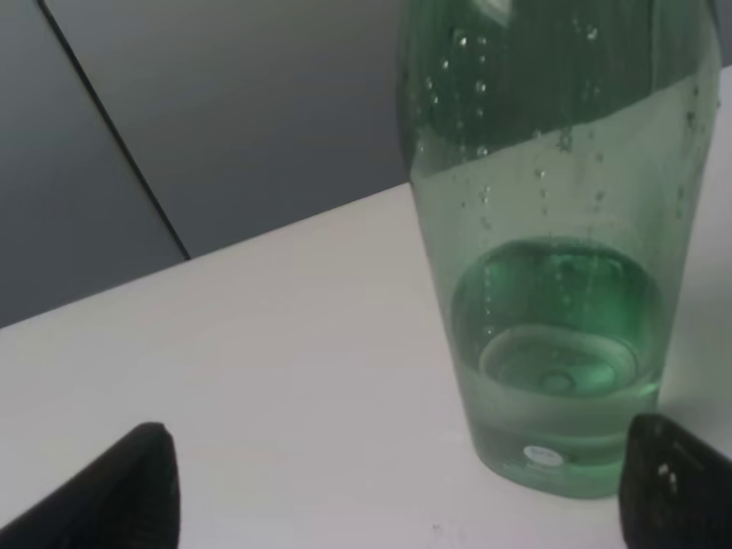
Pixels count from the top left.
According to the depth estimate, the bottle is 12.7 centimetres from the camera.
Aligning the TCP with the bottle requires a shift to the right.
